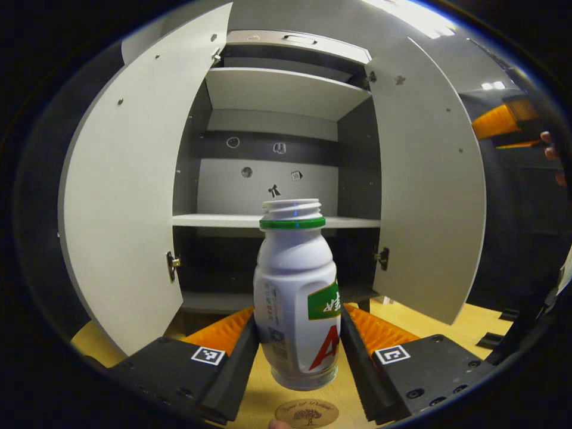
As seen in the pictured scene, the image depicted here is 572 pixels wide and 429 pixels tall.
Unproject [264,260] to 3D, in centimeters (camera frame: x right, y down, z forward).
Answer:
(-1.2, 3.0, 10.5)

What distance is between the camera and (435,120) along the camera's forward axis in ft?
0.78

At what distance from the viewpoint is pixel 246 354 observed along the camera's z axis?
0.08 meters

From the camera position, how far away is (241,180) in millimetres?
610

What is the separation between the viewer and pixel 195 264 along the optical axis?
51.9 cm

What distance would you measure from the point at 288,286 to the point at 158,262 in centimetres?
26.5

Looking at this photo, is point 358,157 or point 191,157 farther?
point 358,157

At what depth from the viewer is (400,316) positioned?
0.43 m

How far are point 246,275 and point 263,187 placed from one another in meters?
0.32

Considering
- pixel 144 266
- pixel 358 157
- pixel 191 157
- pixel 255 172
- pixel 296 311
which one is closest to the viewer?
pixel 296 311

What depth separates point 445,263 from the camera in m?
0.23

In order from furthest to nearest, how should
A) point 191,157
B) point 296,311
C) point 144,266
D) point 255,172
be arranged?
1. point 255,172
2. point 191,157
3. point 144,266
4. point 296,311

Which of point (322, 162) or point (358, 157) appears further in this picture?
point (322, 162)

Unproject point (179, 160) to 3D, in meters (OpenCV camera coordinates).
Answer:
(-0.234, -0.132, 0.352)

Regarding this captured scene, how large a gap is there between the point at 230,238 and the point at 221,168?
0.26 meters

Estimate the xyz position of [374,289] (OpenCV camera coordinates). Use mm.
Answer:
(224, 221, 416)

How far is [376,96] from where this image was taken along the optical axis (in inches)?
15.83

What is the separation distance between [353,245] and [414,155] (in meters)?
0.34

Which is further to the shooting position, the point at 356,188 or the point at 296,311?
the point at 356,188

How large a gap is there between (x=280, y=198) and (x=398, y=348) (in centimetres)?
60.3

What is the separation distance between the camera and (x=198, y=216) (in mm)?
385

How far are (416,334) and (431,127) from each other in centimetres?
57.6

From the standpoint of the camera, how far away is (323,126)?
0.68 metres
